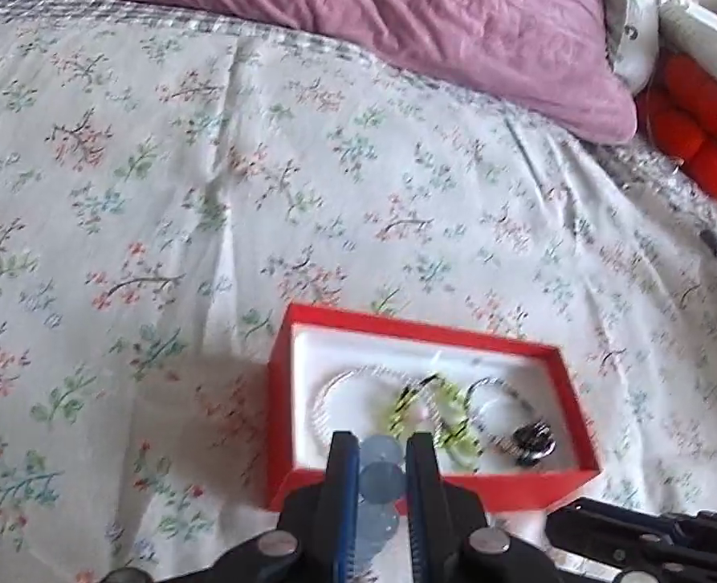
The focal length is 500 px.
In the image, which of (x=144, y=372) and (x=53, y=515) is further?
(x=144, y=372)

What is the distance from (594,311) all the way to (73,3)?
700 millimetres

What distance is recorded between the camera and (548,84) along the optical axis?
0.659 meters

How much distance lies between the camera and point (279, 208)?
358mm

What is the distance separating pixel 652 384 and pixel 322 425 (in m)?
0.332

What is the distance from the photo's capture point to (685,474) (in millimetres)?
328

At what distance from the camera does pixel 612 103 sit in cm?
70.1

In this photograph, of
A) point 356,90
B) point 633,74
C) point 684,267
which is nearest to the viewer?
point 356,90

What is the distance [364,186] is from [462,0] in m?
0.398

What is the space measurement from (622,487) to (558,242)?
0.250 meters

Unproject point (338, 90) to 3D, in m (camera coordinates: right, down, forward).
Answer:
(-0.020, -0.193, 0.447)

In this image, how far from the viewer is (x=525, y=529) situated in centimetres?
26.2

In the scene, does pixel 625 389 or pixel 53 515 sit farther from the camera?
pixel 625 389

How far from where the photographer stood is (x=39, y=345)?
0.232 metres

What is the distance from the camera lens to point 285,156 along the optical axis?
0.381 m

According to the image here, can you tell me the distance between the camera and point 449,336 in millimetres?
282

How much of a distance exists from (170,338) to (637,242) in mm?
490

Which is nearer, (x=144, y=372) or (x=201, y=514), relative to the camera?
(x=201, y=514)

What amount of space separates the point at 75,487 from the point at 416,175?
359mm

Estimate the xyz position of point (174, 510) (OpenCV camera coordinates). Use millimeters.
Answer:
(-89, 102, 206)

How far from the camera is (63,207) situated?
0.959 feet

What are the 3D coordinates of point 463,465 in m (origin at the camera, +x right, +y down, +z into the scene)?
(0.055, 0.091, 0.244)

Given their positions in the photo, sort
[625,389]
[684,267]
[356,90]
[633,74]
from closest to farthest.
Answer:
[625,389] < [356,90] < [684,267] < [633,74]
